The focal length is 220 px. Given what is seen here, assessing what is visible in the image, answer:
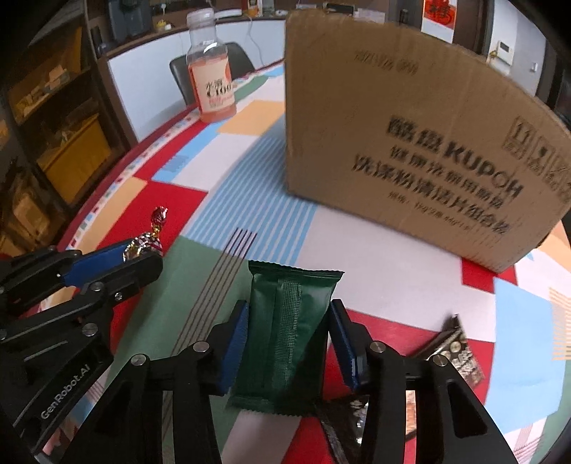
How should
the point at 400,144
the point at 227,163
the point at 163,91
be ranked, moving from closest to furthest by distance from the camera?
the point at 400,144, the point at 227,163, the point at 163,91

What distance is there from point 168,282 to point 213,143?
0.644 feet

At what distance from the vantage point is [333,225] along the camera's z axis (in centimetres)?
18.0

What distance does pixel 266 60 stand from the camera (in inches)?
48.28

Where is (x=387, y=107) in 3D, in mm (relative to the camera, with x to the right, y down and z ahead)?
(54, -76, 95)

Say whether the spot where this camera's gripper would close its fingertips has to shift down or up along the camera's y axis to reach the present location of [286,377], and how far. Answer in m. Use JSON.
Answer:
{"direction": "down", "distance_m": 0.030}

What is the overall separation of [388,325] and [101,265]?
0.190 metres

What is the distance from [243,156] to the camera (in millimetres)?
237

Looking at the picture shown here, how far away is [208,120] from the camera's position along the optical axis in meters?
0.295

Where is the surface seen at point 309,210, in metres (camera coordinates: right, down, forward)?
(0.018, -0.031, 0.189)

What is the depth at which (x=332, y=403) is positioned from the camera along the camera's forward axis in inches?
3.90

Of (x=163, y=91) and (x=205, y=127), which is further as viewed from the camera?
(x=163, y=91)

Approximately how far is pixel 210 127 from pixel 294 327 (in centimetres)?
31.6

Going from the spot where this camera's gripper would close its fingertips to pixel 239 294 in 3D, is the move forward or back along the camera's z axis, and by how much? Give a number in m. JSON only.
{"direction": "forward", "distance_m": 0.022}

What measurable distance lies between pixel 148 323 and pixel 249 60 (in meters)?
1.000

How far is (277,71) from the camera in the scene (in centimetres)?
45.4

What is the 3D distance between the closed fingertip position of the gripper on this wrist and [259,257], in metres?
0.052

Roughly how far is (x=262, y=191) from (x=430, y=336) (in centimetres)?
19.1

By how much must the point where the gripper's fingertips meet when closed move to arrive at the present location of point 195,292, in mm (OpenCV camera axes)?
(-71, -2, 23)

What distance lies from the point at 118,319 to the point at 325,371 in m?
0.169

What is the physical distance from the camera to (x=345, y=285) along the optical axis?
152 millimetres

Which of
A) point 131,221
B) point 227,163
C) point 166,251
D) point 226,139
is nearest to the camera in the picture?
point 166,251

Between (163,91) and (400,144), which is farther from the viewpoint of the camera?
(163,91)

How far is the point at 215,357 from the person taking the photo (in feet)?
0.227

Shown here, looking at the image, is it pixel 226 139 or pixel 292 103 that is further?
pixel 226 139

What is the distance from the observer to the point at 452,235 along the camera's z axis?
0.142 m

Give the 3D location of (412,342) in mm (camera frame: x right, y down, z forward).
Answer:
(87, 68, 126)
